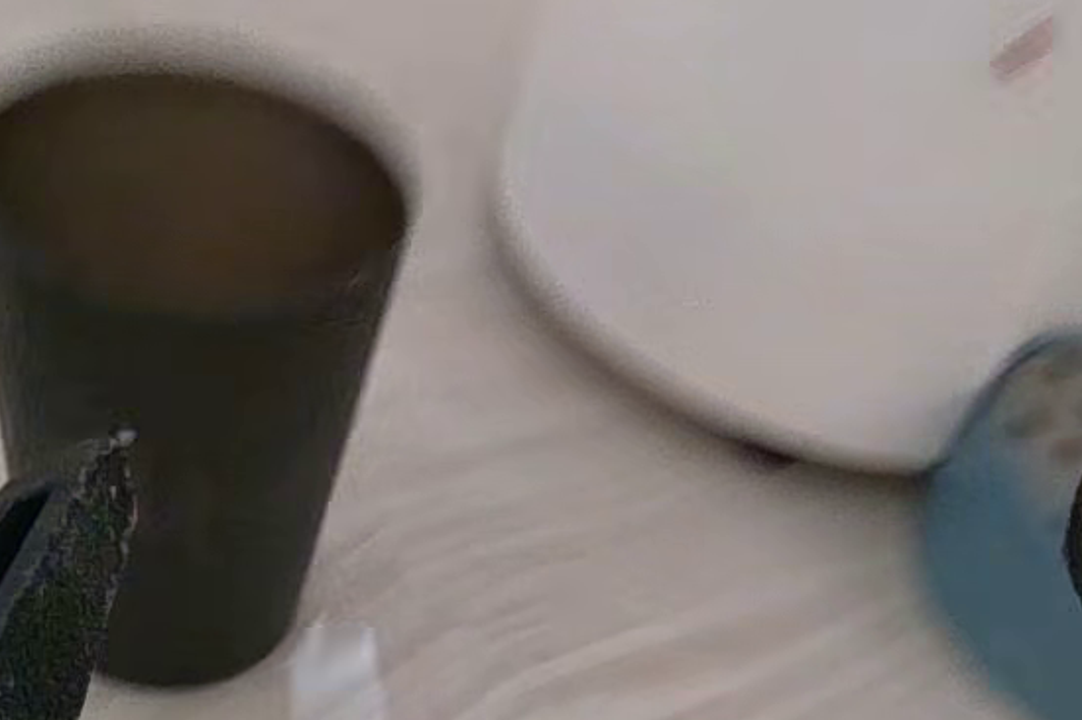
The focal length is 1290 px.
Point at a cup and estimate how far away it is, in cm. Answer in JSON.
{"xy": [181, 360], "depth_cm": 21.2}
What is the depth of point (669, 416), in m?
0.40
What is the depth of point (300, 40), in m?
0.51
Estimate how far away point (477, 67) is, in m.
0.52
